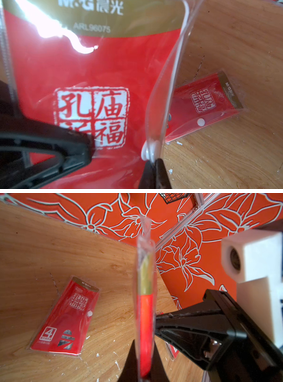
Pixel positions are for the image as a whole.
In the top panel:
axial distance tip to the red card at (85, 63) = 0.9 cm.
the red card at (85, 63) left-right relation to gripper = Left.
